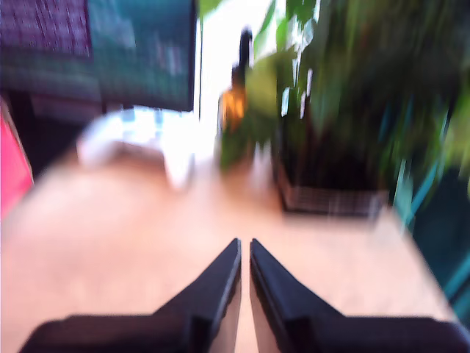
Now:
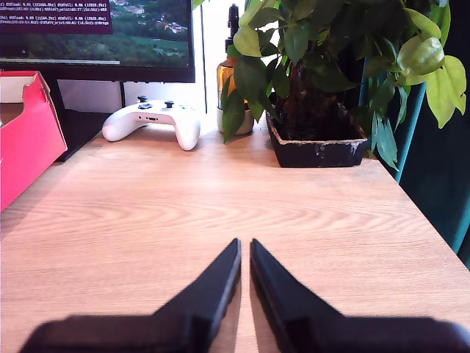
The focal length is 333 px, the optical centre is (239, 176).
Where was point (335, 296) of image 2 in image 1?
out of view
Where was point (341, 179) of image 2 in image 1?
[352, 244]
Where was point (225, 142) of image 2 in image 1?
[222, 174]
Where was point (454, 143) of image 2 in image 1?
out of view
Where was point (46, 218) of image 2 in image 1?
[5, 290]
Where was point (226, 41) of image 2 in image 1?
[233, 66]
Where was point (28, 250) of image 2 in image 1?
out of view
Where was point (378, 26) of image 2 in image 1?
[425, 89]
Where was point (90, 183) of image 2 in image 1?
[61, 233]
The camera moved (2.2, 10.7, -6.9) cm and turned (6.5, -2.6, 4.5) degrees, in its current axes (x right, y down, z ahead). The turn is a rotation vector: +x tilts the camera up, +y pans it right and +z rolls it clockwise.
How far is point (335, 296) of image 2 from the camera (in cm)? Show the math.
In image 1: out of view, so can't triangulate
Estimated depth ≈ 27.9 cm
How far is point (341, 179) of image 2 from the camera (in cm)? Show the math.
In image 1: (352, 244)
Lens distortion: small
Corrected for the turn = (352, 244) rotated by (-6.5, 2.6, -4.5) degrees = (380, 276)
Parallax in y = 276 - 179 = 97 px
Pixels from centre = 276 - 176 = 100 px
Depth = (focal length * move down - pixels from centre * move ahead) / parallax = (333 * 10.7 - 100 * (-6.9)) / 97 = (3563.1 - (-690)) / 97 = 4253.1 / 97 = 43.8 cm
